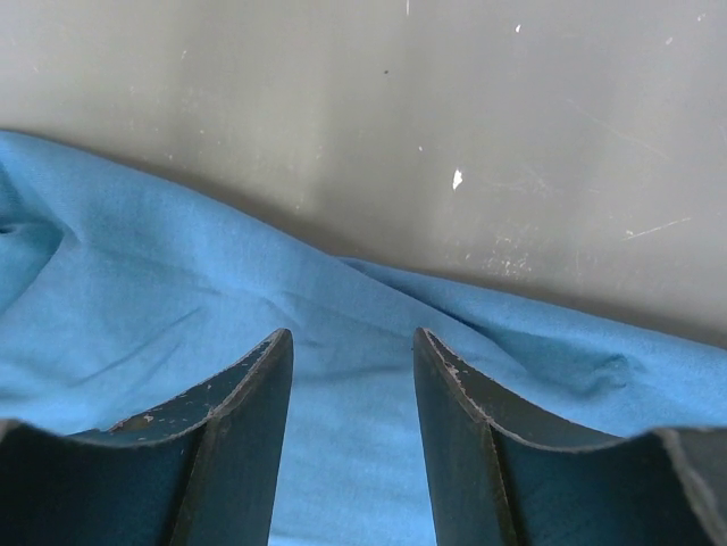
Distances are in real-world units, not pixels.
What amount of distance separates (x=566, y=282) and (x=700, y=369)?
5.5cm

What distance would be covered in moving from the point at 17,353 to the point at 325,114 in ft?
0.501

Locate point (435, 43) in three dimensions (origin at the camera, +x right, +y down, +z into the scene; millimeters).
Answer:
(24, -78, 147)

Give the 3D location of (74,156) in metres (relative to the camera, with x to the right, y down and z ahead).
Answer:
(-0.104, -0.043, 0.158)

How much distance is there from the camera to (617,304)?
0.548 ft

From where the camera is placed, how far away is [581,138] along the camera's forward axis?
0.152 metres

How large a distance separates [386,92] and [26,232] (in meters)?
0.142

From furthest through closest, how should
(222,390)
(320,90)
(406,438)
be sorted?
1. (406,438)
2. (320,90)
3. (222,390)

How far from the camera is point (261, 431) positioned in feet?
0.327

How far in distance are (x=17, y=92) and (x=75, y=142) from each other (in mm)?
26

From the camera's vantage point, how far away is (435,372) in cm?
10.7

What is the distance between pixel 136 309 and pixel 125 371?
27 mm

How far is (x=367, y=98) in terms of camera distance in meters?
0.154

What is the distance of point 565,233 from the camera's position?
0.161 m

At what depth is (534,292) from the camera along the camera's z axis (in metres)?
0.169

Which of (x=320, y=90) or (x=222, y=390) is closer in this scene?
(x=222, y=390)

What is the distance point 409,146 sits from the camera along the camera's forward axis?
15.7cm

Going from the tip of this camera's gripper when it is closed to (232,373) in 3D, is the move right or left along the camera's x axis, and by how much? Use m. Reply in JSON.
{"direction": "left", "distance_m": 0.026}

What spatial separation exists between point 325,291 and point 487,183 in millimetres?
70

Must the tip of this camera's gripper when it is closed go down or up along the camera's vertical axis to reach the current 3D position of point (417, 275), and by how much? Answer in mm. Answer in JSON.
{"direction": "up", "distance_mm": 20}

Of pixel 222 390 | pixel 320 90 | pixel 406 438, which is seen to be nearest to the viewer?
pixel 222 390

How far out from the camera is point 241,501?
83mm

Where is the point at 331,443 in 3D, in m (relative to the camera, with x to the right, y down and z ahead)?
(-0.013, 0.068, 0.181)

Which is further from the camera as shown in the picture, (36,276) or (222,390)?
(36,276)

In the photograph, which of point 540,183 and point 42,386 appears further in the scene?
point 42,386

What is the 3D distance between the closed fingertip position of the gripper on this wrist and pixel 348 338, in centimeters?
2.1

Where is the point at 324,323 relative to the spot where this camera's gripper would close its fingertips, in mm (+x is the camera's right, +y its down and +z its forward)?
(-11, -3, 19)
